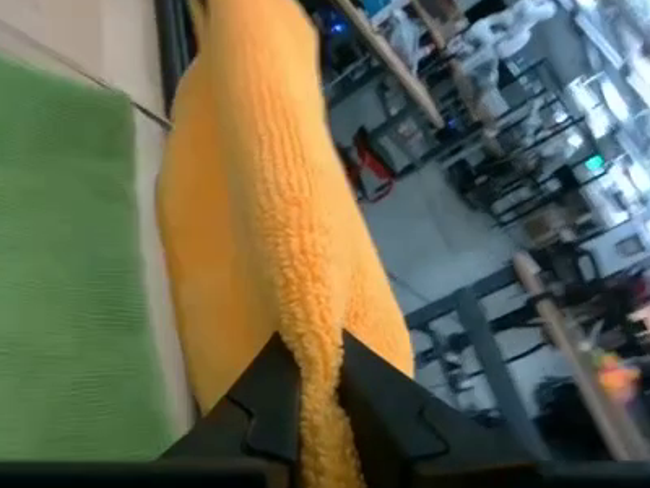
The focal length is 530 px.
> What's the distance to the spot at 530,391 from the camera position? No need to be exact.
Approx. 2.4 metres.
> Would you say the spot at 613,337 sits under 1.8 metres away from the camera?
No.
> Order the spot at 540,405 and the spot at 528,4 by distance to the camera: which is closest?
The spot at 540,405.
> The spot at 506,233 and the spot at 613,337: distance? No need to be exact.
Approx. 1.9 metres.
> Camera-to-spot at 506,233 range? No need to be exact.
Approx. 4.5 metres.
